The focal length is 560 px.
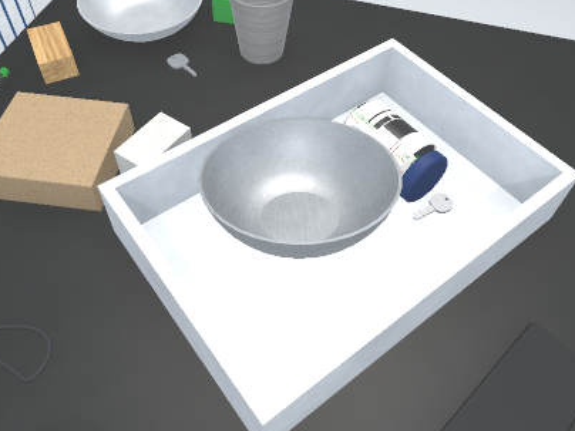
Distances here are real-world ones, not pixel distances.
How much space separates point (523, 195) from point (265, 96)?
32.4 cm

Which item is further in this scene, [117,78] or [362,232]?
[117,78]

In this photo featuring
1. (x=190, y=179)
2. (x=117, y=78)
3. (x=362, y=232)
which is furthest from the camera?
(x=117, y=78)

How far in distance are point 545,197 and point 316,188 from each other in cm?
21.6

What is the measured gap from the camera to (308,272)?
0.55m

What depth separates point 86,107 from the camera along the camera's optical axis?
0.62 meters

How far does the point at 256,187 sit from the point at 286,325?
0.448 feet

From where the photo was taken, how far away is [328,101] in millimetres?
639

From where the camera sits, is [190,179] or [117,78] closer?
[190,179]

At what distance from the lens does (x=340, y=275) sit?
55.2 cm

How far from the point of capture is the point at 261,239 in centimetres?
43.6

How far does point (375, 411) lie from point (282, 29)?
0.46m

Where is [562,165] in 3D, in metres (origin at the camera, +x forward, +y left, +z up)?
(0.546, -0.270, 0.049)

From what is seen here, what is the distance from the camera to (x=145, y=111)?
2.216 ft

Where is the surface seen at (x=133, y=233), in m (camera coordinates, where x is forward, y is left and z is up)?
(0.486, 0.134, -0.016)

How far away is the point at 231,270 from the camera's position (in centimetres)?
55.1

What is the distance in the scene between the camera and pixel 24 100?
0.62 m
